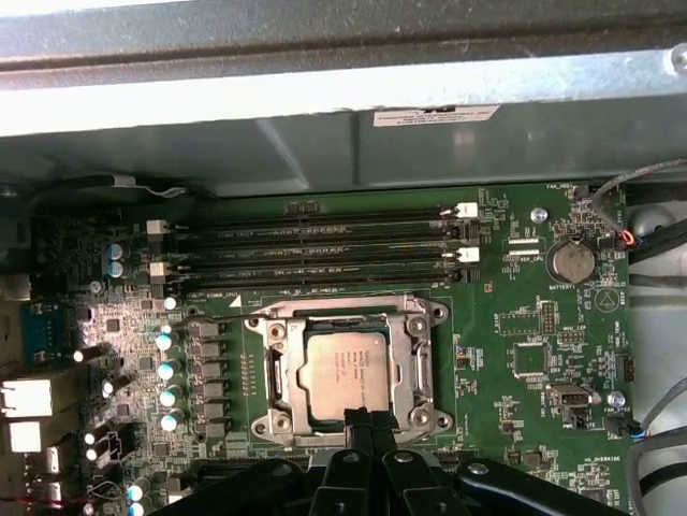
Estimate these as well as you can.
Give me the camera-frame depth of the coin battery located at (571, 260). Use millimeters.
The depth is 206 mm.
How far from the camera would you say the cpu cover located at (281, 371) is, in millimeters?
About 211 mm.
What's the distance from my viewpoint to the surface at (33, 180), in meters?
About 0.158 m.
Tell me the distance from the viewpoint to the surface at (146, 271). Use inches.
Approximately 8.6 in.
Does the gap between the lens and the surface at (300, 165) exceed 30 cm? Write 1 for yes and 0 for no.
0
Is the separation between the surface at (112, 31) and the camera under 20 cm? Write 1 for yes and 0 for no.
1
